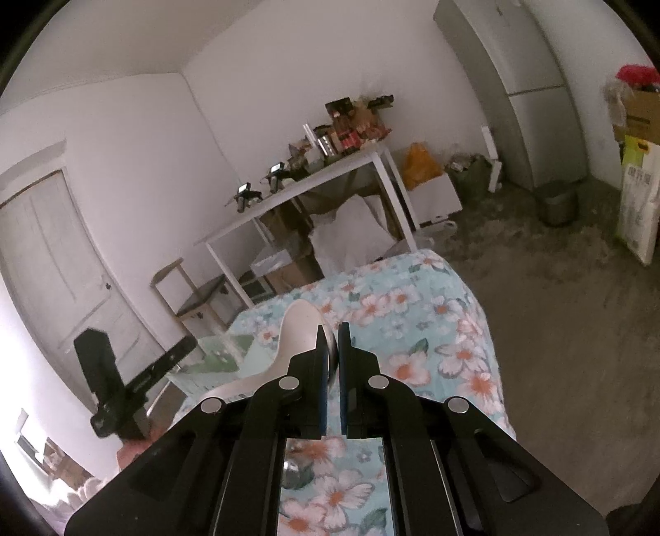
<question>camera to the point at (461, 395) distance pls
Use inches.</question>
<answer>8.9</answer>
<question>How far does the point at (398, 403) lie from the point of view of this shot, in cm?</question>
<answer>6.8</answer>
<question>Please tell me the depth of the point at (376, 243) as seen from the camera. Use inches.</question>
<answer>65.2</answer>
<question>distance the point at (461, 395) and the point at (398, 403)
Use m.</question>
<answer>0.219</answer>
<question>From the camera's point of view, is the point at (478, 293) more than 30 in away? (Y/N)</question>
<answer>Y</answer>
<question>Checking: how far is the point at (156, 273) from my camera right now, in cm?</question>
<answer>151.3</answer>
